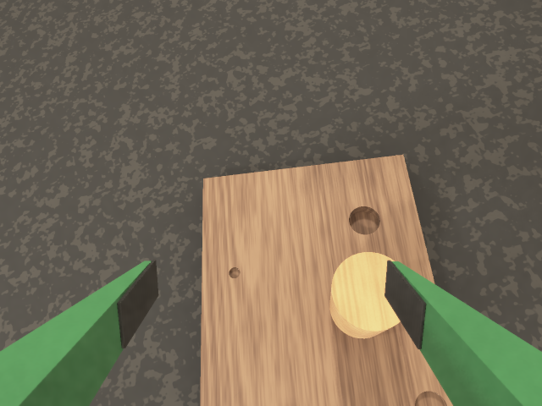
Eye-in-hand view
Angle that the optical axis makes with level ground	65°
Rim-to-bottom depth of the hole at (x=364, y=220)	1.1 cm
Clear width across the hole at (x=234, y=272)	0.8 cm
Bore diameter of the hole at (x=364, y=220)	2.2 cm
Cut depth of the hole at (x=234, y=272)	0.4 cm
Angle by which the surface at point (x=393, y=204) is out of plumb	90°
